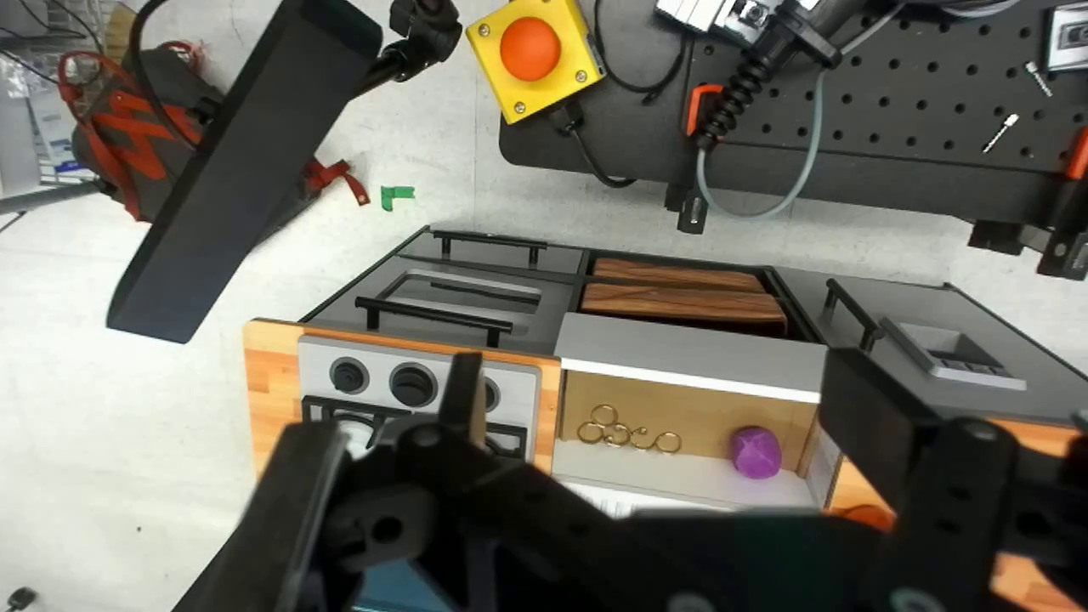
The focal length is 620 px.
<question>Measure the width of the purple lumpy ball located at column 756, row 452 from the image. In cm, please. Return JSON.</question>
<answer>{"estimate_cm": 6.2}</answer>
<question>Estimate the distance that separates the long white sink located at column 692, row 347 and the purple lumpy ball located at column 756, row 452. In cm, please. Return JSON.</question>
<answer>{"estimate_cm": 15.4}</answer>
